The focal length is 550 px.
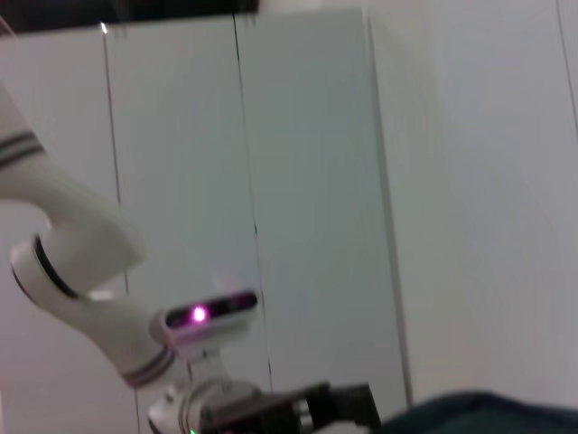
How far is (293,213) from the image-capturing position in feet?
4.462

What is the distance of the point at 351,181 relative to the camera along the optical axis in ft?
4.449

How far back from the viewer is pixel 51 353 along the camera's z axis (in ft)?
4.652

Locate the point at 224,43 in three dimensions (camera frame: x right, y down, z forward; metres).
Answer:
(-0.176, -0.437, 1.368)

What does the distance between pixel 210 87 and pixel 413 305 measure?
72.3 cm

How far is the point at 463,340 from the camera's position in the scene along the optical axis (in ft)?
3.357

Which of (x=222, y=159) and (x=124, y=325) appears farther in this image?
(x=222, y=159)

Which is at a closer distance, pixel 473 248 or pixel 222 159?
pixel 473 248

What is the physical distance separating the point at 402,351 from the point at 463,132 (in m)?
0.638

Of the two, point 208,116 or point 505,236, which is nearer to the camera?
point 505,236

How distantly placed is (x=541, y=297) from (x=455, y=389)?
393 millimetres

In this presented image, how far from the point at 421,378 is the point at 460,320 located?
31.6cm

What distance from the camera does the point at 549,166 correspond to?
2.356 feet

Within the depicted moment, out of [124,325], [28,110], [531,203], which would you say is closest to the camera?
[124,325]

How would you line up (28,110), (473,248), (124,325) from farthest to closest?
(28,110)
(473,248)
(124,325)

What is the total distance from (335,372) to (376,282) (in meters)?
0.247

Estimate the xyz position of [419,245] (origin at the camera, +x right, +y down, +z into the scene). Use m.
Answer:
(0.271, 0.057, 1.189)

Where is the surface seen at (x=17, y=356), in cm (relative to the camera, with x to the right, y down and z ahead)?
(-70.5, 34.9, 140.3)

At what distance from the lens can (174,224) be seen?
1.374 m

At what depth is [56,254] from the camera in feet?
1.695

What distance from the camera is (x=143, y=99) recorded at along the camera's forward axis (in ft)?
4.488

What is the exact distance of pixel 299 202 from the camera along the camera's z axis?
135.9 cm

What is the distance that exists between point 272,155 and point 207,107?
20.2 centimetres
